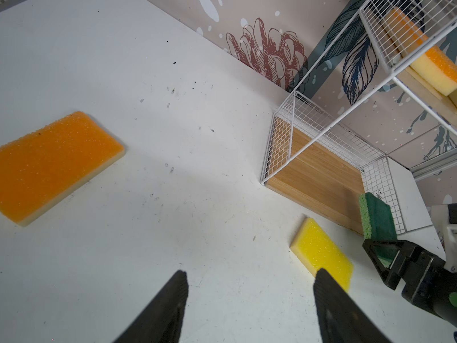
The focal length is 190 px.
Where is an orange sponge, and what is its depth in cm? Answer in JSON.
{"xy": [29, 173], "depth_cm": 19.2}
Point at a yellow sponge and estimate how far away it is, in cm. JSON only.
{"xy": [314, 248], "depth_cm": 32.7}
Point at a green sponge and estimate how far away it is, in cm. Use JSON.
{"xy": [377, 220], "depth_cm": 35.4}
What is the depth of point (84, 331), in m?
0.177
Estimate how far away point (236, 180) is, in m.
0.336
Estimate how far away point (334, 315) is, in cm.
7.3
